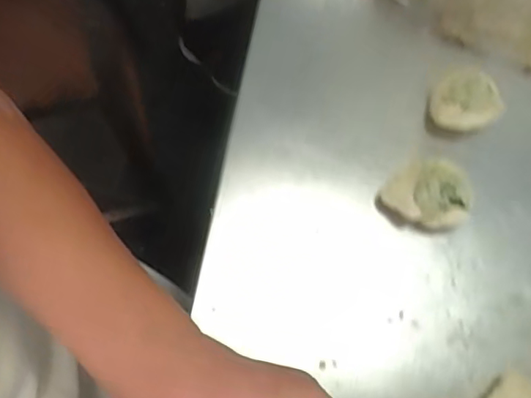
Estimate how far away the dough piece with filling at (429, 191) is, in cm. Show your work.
Opposite edges: (375, 197), (471, 196)
True size ≈ 7.2 cm
Apparent size = √((471 − 375)² + (197 − 196)²) = 96 px
Focal length ≈ 550 px
Distance = focal length × true size ÷ apparent size = 550 × 7.2 ÷ 96 = 41.2 cm
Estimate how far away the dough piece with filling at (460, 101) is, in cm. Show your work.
Opposite edges: (426, 104), (503, 104)
True size ≈ 6.1 cm
Apparent size = 503 − 426 = 77 px
Distance = focal length × true size ÷ apparent size = 550 × 6.1 ÷ 77 = 43.6 cm
